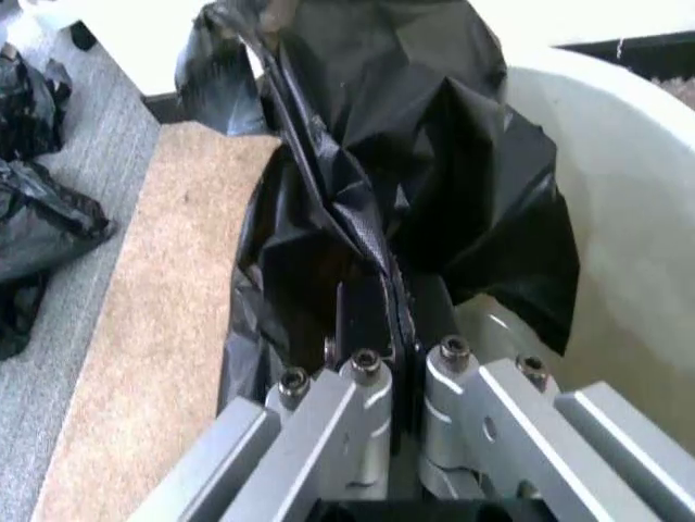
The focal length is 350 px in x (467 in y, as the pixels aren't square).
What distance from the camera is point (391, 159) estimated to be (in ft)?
0.445

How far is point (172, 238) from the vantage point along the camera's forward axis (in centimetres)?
63.4

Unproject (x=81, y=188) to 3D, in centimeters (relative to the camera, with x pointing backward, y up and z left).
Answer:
(-76.8, 11.9, 57.4)

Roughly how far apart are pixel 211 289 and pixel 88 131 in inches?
21.21

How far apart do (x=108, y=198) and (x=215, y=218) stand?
0.292 m

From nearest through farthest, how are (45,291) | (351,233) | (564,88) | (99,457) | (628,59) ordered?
(351,233) < (564,88) < (628,59) < (99,457) < (45,291)

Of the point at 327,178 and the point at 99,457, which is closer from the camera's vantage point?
the point at 327,178

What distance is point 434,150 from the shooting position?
139 mm

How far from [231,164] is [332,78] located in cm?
55.1

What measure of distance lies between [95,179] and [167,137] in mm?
191

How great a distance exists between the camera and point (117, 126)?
31.50 inches

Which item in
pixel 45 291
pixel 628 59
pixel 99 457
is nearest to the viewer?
pixel 628 59

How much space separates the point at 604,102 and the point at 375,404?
189mm

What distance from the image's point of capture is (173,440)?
50.6 centimetres

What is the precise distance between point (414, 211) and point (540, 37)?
0.426m

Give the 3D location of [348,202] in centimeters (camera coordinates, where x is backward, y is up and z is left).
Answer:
(-13.4, 1.7, -0.2)

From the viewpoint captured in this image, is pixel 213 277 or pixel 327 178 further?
pixel 213 277

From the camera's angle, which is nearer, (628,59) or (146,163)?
(628,59)

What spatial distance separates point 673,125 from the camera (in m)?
0.164

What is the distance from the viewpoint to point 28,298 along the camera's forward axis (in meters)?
0.660

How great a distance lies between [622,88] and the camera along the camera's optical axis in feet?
0.588

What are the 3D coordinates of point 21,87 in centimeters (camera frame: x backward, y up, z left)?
(-75.9, 28.1, 69.8)

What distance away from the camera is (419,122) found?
134 mm
